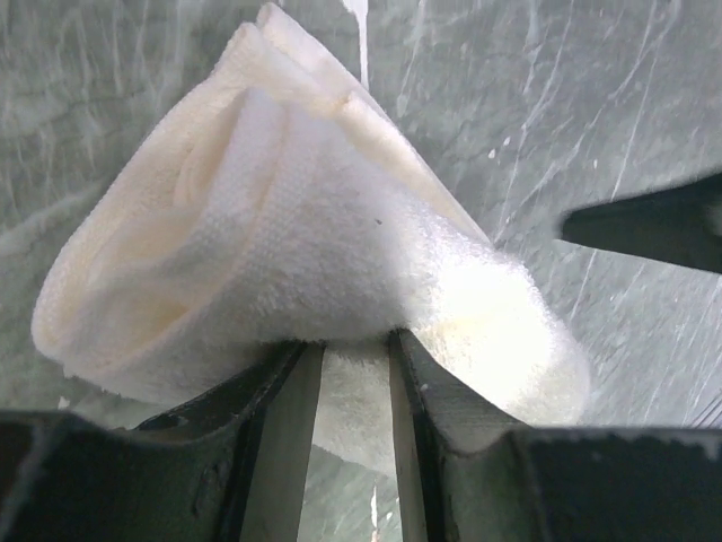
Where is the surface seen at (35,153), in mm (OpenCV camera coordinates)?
(-74, -27, 112)

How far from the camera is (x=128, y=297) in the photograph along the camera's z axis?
0.372 ft

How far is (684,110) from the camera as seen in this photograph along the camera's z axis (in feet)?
1.06

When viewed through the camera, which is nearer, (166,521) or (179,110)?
(166,521)

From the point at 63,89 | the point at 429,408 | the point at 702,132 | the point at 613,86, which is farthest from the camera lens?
the point at 702,132

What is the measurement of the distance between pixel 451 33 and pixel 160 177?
0.12m

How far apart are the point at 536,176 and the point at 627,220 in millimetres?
68

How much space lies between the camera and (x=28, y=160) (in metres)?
0.11

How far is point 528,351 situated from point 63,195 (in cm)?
14.0

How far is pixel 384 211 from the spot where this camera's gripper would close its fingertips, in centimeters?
4.6

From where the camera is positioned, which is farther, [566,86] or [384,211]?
[566,86]

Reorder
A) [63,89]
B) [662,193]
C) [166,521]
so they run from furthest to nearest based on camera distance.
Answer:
1. [662,193]
2. [63,89]
3. [166,521]

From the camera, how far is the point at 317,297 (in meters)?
0.12

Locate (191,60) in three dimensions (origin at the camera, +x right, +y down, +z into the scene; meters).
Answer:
(-0.044, -0.054, 0.127)

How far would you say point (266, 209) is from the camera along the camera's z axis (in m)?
0.11

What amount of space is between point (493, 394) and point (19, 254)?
13.6 cm

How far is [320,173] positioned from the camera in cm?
11.6

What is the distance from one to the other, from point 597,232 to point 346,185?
11.7cm

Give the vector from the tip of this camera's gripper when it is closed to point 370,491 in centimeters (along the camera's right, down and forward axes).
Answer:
(0.7, 8.3, 7.3)

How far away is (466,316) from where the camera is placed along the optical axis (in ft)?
0.46

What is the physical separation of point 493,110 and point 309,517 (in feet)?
0.61

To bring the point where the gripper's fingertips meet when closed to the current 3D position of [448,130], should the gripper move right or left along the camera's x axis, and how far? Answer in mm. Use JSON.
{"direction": "right", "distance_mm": 37}

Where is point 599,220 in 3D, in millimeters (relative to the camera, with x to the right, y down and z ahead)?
(89, -19, 180)

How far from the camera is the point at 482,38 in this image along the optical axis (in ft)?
0.62

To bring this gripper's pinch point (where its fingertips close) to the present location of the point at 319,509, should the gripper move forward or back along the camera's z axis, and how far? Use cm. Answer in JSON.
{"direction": "forward", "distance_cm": 5.4}

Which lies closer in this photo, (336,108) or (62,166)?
(62,166)

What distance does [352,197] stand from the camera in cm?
11.6
